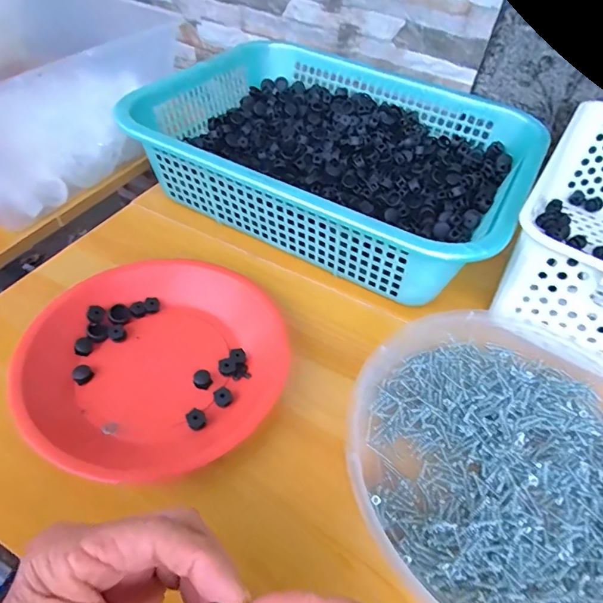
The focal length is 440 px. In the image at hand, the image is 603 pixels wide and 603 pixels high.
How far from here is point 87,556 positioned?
0.175 metres

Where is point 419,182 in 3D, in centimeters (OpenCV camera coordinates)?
(12.9, -13.0, 48.6)

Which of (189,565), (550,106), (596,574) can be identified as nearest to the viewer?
(189,565)

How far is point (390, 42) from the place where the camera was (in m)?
0.582

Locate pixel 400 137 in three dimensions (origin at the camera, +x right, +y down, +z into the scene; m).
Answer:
(0.120, -0.199, 0.538)

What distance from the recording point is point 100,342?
362 millimetres

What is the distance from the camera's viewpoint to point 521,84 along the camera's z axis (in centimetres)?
53.3

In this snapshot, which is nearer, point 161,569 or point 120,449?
point 161,569

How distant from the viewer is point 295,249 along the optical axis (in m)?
0.434

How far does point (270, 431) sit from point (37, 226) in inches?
12.98

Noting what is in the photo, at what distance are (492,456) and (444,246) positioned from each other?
0.152 meters

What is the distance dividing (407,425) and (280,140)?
1.193ft

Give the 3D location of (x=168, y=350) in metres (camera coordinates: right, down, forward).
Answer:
(-0.108, 0.040, 0.361)

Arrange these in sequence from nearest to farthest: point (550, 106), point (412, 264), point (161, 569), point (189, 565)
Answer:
point (189, 565) → point (161, 569) → point (412, 264) → point (550, 106)

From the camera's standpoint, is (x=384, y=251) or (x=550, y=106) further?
(x=550, y=106)

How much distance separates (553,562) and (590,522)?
42 millimetres

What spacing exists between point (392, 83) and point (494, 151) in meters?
0.148

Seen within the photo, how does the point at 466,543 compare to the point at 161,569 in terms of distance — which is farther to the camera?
the point at 466,543

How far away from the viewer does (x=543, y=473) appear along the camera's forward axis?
307 mm

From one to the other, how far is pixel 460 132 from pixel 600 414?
349 mm

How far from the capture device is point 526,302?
369mm

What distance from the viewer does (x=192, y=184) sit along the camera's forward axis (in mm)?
442

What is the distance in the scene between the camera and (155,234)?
47.1cm
